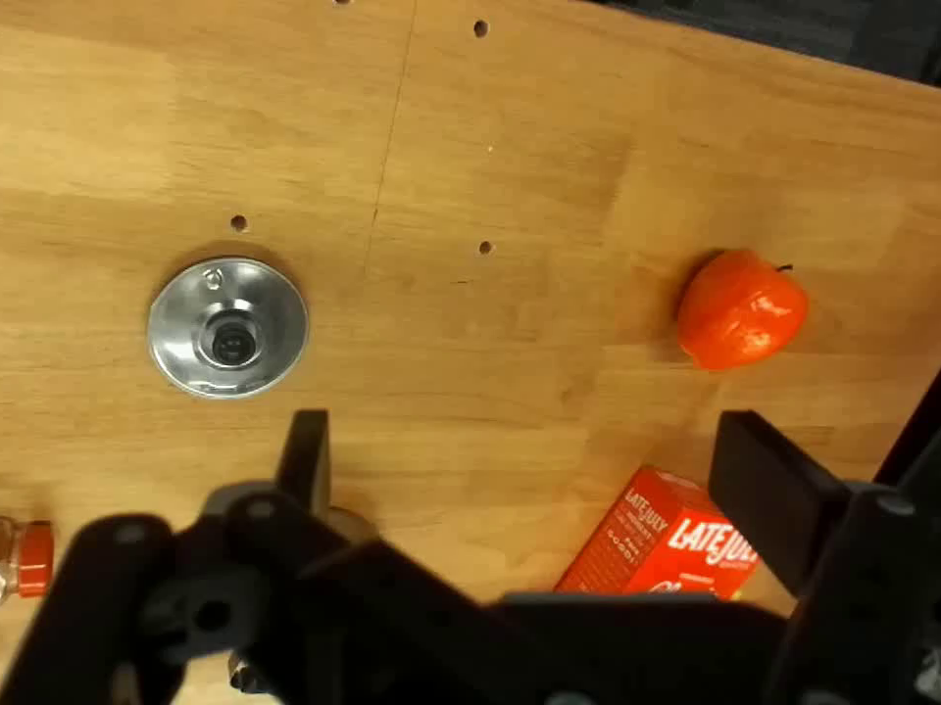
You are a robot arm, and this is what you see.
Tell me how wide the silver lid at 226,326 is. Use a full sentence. Side to side, the width of the silver lid at 226,326 is about 93 millimetres.
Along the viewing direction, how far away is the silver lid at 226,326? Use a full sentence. Measured from the camera, the silver lid at 226,326 is 421 millimetres away.
